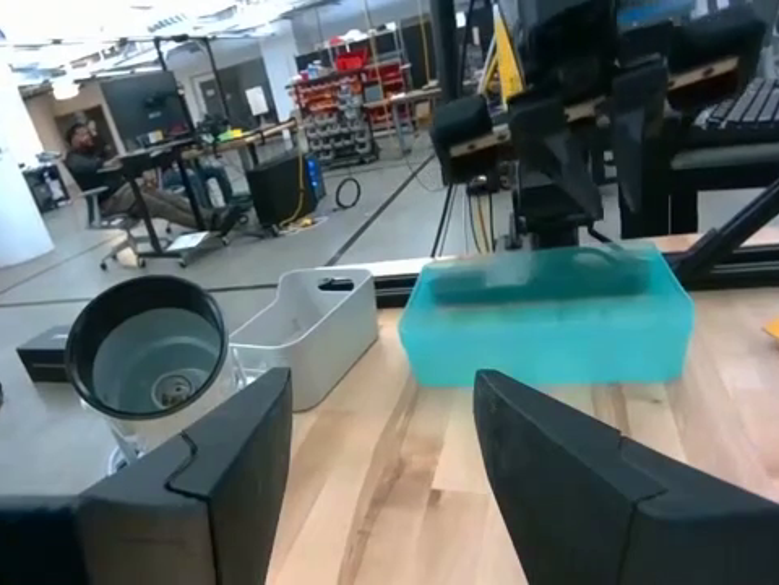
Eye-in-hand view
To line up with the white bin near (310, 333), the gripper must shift left.
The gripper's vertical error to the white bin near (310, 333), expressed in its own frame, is 159 millimetres down.
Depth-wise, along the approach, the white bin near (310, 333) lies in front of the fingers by 386 millimetres.
